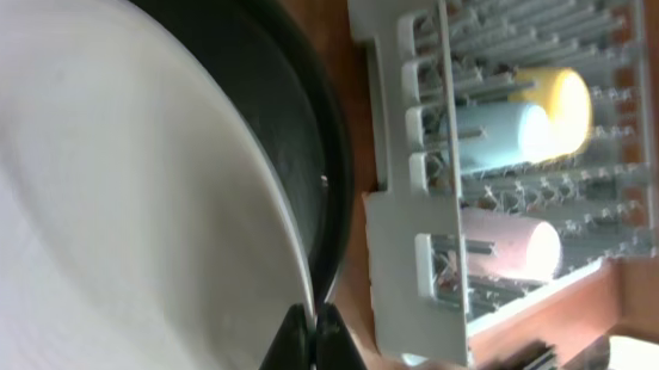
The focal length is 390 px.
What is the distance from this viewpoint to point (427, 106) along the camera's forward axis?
13.44 inches

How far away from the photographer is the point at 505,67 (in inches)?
20.23

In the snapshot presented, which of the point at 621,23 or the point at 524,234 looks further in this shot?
the point at 621,23

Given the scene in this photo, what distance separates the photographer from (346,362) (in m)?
0.07

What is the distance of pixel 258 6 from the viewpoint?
0.31 m

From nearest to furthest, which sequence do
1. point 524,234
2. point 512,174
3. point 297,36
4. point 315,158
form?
point 297,36, point 315,158, point 524,234, point 512,174

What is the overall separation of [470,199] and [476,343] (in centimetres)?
18.7

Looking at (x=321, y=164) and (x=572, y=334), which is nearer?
(x=321, y=164)

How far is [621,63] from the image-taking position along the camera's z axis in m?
0.64

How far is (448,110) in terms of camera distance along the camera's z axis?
324 mm

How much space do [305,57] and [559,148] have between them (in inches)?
12.31

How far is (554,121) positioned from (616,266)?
53.5 cm

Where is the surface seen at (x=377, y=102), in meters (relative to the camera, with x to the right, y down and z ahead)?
(0.048, -0.083, 0.393)

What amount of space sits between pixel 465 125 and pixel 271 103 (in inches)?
8.16

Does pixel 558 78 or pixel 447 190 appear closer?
pixel 447 190

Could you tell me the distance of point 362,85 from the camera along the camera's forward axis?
0.39m

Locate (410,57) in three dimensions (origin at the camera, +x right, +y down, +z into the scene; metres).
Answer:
(0.071, -0.113, 0.346)

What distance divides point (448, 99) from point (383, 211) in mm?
120

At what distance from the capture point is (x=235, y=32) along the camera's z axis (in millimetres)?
309

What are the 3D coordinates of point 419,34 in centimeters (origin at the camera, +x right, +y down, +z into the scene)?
(7.7, -13.0, 33.6)

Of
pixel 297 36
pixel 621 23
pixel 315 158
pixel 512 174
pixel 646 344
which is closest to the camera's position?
pixel 297 36

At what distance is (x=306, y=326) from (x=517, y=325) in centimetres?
57.5

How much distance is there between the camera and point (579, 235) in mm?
649
